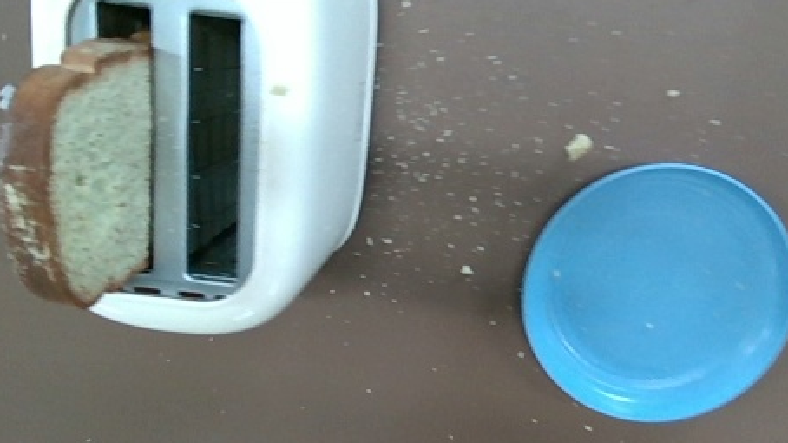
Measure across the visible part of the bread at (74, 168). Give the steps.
True span ~ 10.5 cm
Edge pixels: (74, 46), (74, 304)
Span in the image = 304 - 46 = 258 px
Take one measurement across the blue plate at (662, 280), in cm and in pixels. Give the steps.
True span ~ 19.5 cm
Edge pixels: (661, 164), (661, 421)
Span in the image = 421 - 164 = 257 px
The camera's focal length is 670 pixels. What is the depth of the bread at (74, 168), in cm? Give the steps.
Distance from the camera = focal length * true span / span in the image = 670 * 10.5 / 258 = 27.3 cm
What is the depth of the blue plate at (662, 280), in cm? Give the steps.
Distance from the camera = focal length * true span / span in the image = 670 * 19.5 / 257 = 50.8 cm
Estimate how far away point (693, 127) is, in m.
0.475
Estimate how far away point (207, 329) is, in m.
0.340
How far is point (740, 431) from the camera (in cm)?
53.7
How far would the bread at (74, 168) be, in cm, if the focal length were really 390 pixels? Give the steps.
Distance from the camera = focal length * true span / span in the image = 390 * 10.5 / 258 = 15.9 cm
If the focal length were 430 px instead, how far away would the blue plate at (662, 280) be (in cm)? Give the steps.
Distance from the camera = focal length * true span / span in the image = 430 * 19.5 / 257 = 32.6 cm
